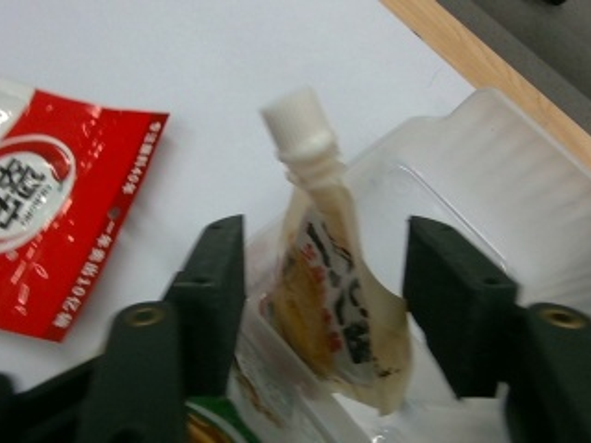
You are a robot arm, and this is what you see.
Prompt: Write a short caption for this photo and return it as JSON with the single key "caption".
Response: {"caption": "A spouted pouch with a white cap between dark gripper fingers, above a translucent plastic container"}

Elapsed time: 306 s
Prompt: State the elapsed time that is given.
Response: The elapsed time is 306 s.

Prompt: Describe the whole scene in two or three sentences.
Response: Two dark gripper fingers are on either side of a beige spouted pouch with a white cap and dark printed characters. A translucent plastic container sits behind and below it on a white surface, with some other packaging partly visible at the bottom. A shiny red packet with white printing lies on the left.

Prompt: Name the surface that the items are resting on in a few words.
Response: A white tabletop with a wooden edge

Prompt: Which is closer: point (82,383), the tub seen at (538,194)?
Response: point (82,383)

